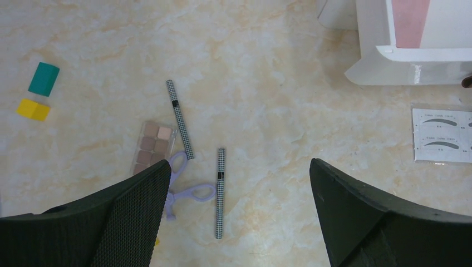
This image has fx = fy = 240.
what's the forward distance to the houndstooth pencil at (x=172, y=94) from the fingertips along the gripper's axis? 20.6 cm
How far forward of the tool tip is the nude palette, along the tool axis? 15.3 cm
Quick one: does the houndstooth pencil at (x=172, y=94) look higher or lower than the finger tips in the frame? Higher
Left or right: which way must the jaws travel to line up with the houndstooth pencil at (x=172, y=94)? Left
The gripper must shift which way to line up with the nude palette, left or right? Left
